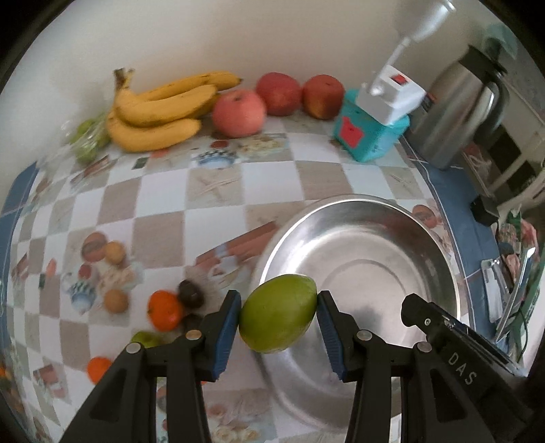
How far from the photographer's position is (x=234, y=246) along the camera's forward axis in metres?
0.201

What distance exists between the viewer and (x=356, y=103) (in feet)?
0.633

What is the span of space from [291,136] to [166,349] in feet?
0.942

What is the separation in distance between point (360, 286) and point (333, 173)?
14.2cm

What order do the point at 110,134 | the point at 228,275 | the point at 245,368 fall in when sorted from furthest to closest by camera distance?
the point at 110,134 > the point at 228,275 > the point at 245,368

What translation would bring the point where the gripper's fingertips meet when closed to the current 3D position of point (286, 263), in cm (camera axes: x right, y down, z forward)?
(1.0, -1.3, 5.8)

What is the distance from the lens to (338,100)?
0.863 ft

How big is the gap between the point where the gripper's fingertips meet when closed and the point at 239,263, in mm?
75

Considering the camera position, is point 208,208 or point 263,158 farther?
point 263,158

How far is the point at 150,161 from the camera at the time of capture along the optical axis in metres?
0.234

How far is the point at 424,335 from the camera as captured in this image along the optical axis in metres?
0.176

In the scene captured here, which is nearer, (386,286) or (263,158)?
(386,286)

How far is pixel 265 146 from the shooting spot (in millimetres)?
257

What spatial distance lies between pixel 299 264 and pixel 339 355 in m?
0.127

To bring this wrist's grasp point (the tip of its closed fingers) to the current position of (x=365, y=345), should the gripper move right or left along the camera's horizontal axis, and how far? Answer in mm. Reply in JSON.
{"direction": "right", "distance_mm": 35}

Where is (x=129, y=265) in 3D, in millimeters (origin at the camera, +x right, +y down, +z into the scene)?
(-156, 27, 182)

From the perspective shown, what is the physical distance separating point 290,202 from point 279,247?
70mm

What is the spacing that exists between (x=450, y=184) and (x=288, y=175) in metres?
0.321

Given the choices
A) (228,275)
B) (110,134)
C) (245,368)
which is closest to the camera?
(245,368)

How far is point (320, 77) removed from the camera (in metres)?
0.253

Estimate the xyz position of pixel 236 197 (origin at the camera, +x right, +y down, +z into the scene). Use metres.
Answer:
(-0.043, -0.046, 0.222)

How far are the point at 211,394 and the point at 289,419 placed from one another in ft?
0.246

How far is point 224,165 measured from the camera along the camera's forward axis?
0.237m

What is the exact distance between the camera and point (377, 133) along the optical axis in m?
0.210

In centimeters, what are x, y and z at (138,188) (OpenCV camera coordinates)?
(-17.2, -6.4, 21.5)

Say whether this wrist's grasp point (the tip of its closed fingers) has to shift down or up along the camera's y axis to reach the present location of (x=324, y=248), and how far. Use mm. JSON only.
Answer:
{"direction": "up", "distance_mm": 26}

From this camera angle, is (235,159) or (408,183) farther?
(408,183)
